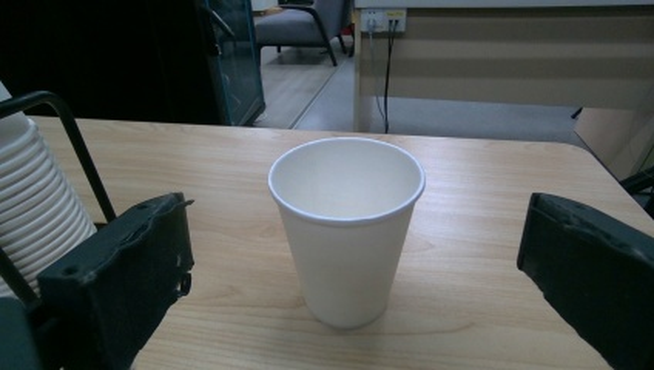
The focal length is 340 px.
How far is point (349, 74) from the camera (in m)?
2.882
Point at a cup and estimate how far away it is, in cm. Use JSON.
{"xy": [347, 227], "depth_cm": 13.7}
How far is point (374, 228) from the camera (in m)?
0.140
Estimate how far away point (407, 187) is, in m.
0.174
